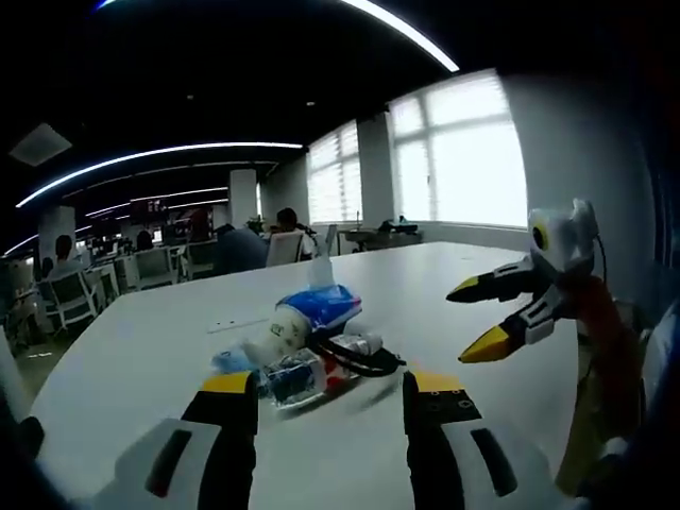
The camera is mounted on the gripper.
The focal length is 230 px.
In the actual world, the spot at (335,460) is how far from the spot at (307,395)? 9.6 centimeters
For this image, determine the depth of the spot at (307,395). 24.1 centimeters
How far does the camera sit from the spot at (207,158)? 406.8 centimeters
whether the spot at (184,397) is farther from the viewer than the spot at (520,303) no
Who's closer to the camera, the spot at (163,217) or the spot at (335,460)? the spot at (335,460)
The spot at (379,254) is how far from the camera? 128.6 centimeters
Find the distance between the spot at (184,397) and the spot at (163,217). 345.8 centimeters
